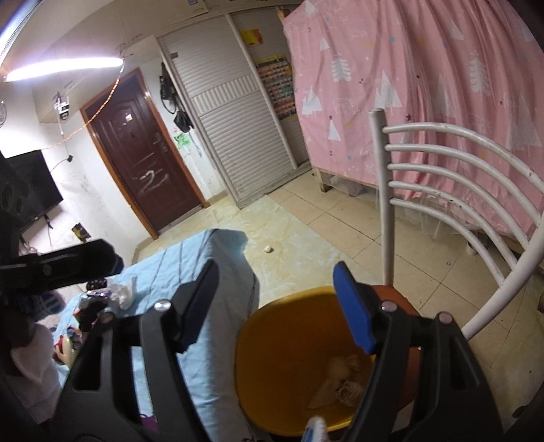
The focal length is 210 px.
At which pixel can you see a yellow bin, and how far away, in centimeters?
(272, 360), 33.1 centimeters

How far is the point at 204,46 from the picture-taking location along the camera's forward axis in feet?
4.65

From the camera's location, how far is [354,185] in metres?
1.50

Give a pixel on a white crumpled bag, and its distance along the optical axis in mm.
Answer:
(122, 292), 260 mm

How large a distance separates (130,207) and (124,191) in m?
0.22

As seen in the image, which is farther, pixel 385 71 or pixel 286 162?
pixel 286 162

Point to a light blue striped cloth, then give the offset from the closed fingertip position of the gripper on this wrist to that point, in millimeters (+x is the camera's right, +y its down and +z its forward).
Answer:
(226, 277), offset (-79, 64, 187)

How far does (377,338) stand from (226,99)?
81.35 inches

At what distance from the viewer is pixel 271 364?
1.071 feet

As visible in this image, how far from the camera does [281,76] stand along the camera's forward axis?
6.142 ft

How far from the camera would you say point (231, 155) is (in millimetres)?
1943

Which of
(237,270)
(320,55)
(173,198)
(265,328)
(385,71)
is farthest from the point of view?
(173,198)

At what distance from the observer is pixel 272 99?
1930 millimetres

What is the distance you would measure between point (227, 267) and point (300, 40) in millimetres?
1558

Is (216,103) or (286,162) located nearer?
(216,103)

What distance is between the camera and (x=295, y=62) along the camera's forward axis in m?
1.28

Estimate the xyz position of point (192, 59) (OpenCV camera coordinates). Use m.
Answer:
(-0.771, -1.435, 1.435)

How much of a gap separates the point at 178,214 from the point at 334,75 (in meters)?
2.38

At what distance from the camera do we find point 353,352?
348 mm

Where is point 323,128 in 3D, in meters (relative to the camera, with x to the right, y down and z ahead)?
(0.333, -0.599, 1.353)
